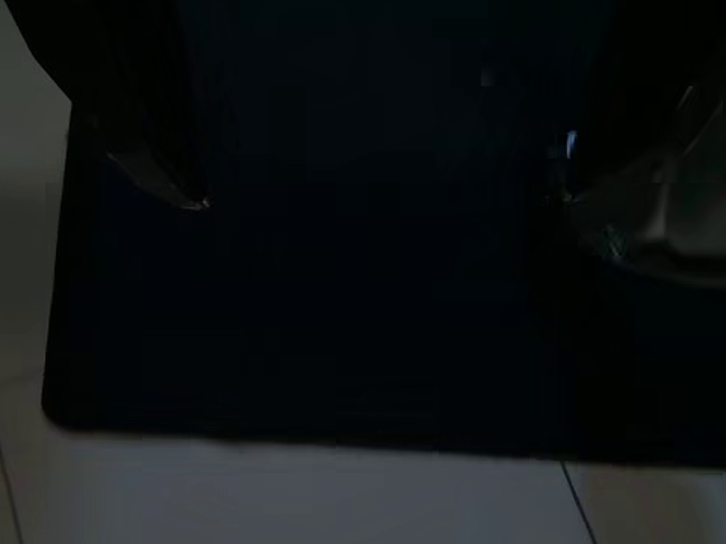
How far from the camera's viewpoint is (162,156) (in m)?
0.09

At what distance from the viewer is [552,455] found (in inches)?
22.22

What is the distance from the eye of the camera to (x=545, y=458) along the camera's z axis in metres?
0.56

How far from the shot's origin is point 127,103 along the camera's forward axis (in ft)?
0.25

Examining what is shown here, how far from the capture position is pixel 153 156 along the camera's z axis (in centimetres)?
8.7

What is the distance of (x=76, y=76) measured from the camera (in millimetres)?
71

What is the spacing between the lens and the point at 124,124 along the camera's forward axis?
7.9cm

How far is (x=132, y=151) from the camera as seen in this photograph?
85 mm
